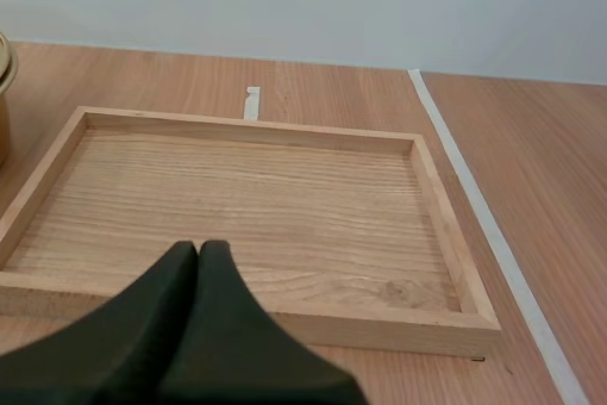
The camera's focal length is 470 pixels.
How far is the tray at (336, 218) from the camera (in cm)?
26.5
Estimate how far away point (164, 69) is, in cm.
45.2
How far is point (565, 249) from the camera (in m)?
0.29
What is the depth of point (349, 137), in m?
0.34
